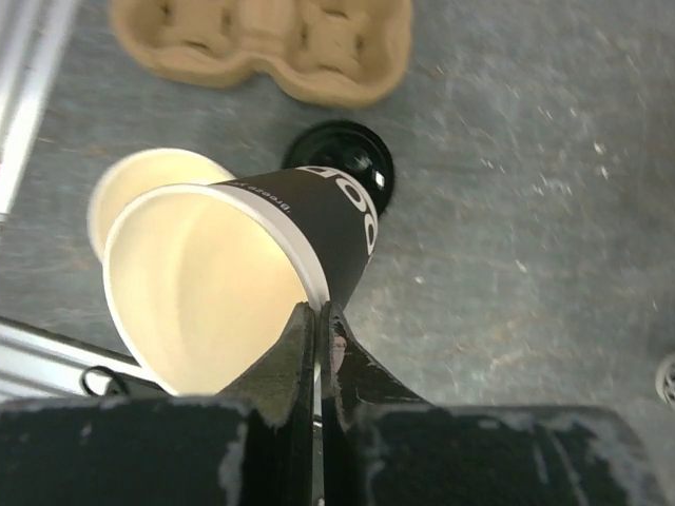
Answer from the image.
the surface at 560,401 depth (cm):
49.3
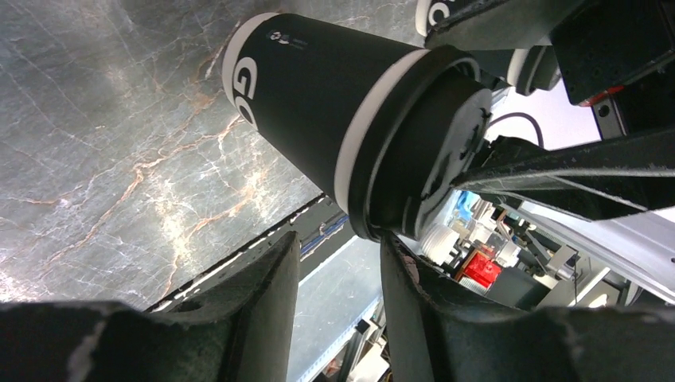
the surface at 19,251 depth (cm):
15.1
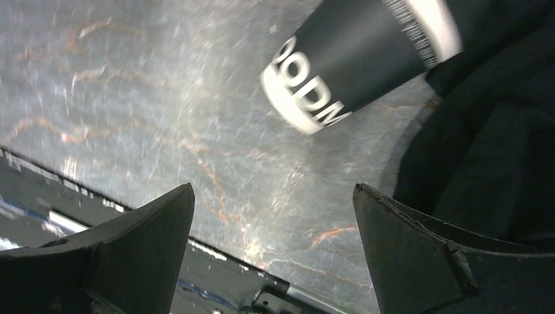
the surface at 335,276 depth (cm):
30.5
